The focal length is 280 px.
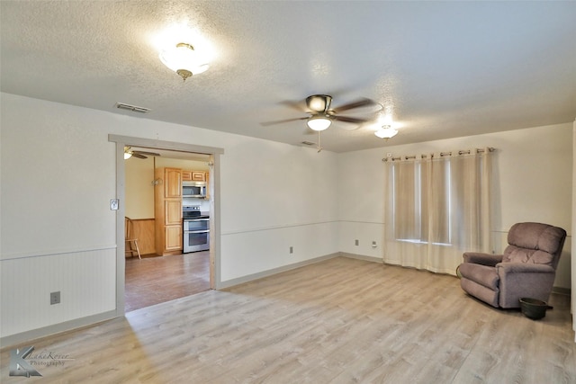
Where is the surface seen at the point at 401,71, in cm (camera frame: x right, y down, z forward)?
(95, -100, 230)

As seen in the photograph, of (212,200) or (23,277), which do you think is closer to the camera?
(23,277)

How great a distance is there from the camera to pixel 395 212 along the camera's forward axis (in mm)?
5684

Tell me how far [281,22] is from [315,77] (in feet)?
2.59

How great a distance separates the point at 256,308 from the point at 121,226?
2001mm

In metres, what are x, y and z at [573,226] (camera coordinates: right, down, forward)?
(3.14, 0.38, 3.04)

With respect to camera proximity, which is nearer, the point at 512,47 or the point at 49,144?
the point at 512,47

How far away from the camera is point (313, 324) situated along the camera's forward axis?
3137 millimetres

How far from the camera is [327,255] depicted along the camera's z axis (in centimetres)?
635

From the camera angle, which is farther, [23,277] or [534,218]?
[534,218]

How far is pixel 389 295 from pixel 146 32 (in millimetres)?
4151

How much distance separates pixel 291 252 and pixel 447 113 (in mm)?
3594

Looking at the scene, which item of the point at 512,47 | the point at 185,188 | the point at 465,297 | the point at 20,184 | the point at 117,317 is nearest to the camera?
the point at 512,47

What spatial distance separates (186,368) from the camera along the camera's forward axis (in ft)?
7.68

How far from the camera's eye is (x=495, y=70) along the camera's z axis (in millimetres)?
2271

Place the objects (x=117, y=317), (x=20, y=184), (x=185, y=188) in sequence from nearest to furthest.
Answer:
(x=20, y=184), (x=117, y=317), (x=185, y=188)

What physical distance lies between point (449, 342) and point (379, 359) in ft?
2.75

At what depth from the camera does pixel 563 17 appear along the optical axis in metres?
1.59

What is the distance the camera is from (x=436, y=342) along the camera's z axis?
9.01 feet

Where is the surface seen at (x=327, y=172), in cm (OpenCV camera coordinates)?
(91, -46, 646)

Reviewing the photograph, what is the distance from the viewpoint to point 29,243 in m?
2.85

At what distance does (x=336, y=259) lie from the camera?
6.35m

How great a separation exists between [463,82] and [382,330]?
2606mm
